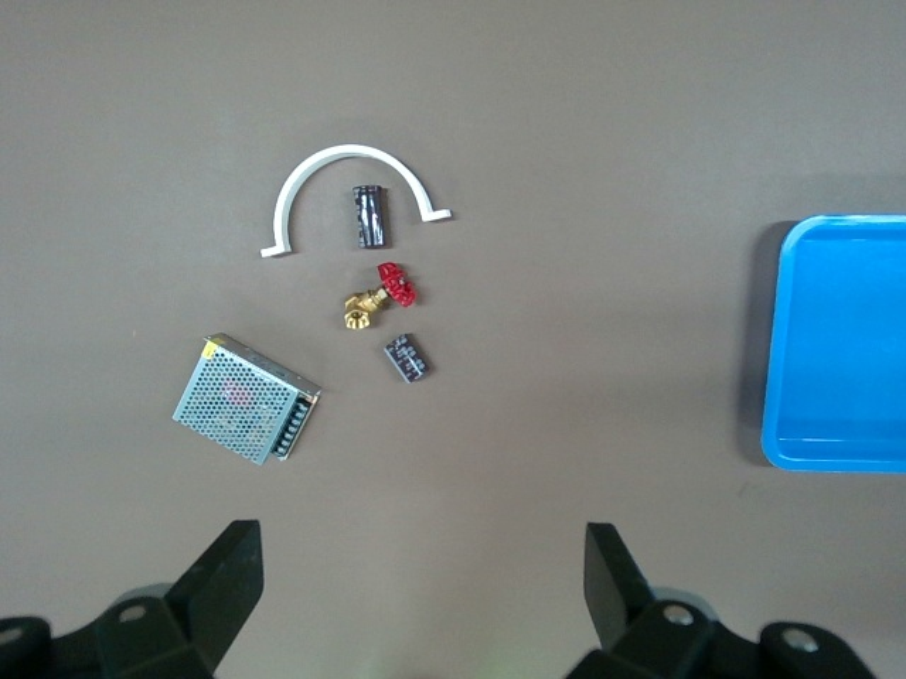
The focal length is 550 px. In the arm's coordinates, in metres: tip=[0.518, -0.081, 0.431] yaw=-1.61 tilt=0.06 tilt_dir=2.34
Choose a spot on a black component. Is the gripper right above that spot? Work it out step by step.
Black component: pixel (370, 205)
Spot straight below the gripper: (466, 348)
Gap right in the image ≈ -0.094 m
Gap up in the image ≈ 0.151 m
Image right, in the arm's axes = (cos(yaw), sin(yaw)) = (cos(-1.61), sin(-1.61)) = (-0.039, -0.999)
Image up, in the arm's axes = (-sin(yaw), cos(yaw)) = (0.999, -0.039)
Move = gap right × image right + gap up × image up = -0.094 × (-0.039, -0.999) + 0.151 × (0.999, -0.039) = (0.155, 0.088) m
Target = tip + move = (0.518, -0.081) + (0.155, 0.088) = (0.673, 0.007) m
Length of the move = √(0.155² + 0.088²) = 0.178 m
Lined up (within 0.02 m)? 0.178 ≥ 0.02, so no
